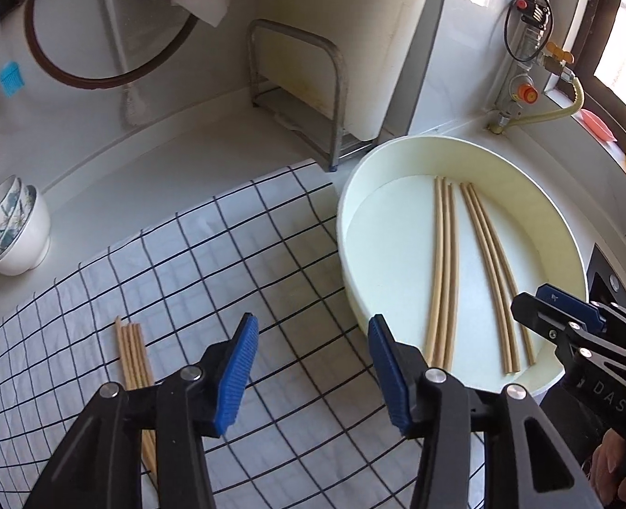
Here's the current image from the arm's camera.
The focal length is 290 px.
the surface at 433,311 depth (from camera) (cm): 23.8
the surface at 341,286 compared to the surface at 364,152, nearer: surface at 341,286
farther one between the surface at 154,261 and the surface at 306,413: surface at 154,261
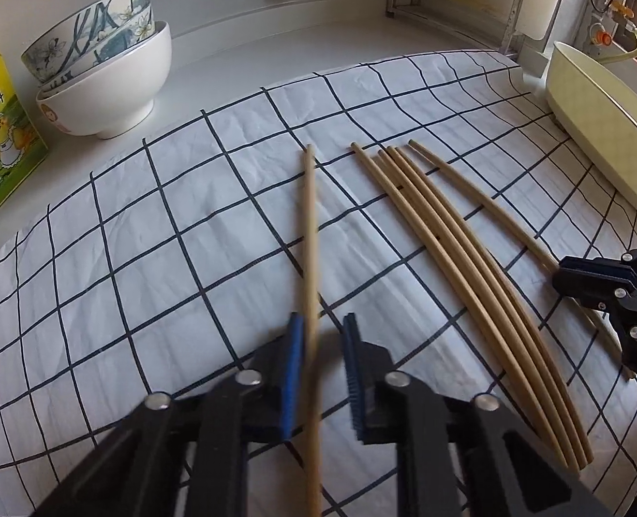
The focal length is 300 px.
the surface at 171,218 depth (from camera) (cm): 15.5
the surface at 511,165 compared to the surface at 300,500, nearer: surface at 300,500
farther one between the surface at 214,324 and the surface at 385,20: surface at 385,20
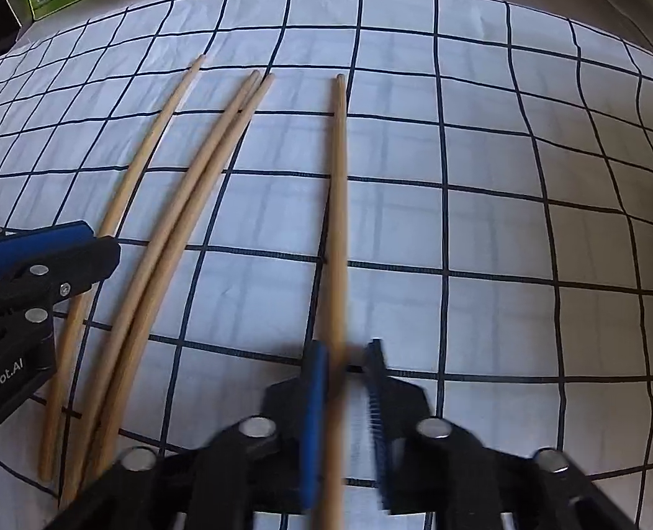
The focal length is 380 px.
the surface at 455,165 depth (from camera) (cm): 15.8
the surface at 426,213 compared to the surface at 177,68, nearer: surface at 426,213
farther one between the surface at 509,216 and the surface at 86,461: surface at 509,216
